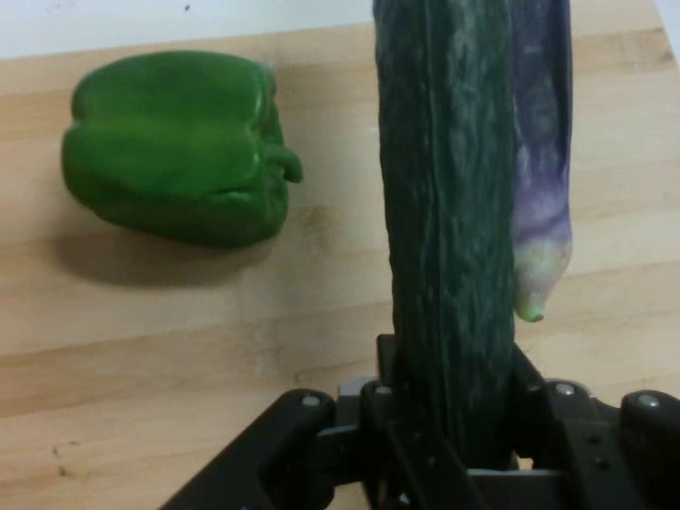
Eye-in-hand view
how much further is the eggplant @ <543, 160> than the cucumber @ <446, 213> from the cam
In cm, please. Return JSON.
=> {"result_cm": 11.7}
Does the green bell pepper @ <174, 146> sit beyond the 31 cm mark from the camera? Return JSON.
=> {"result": false}
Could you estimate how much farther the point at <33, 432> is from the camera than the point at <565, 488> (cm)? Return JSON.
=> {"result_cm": 13.1}
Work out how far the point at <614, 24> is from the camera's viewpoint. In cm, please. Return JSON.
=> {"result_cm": 30.2}
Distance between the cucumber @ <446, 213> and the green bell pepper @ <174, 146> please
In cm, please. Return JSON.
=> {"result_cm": 12.0}
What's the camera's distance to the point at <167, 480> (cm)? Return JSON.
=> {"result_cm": 23.6}
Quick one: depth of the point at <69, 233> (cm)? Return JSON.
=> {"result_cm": 26.2}
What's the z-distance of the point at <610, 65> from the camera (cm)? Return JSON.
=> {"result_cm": 29.6}
